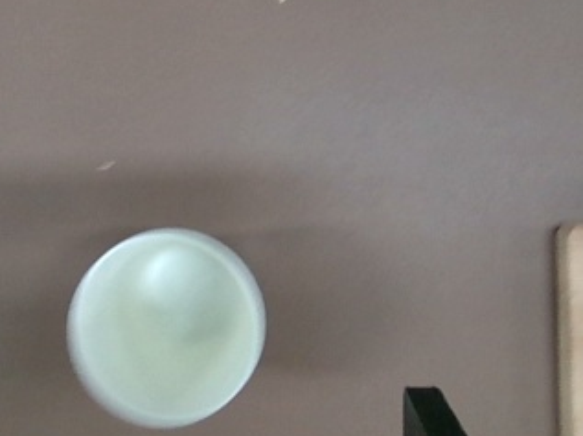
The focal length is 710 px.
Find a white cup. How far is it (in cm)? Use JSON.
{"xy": [168, 311], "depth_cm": 36.1}
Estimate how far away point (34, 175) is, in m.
0.372
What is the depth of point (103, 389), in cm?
28.8
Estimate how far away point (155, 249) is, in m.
0.304
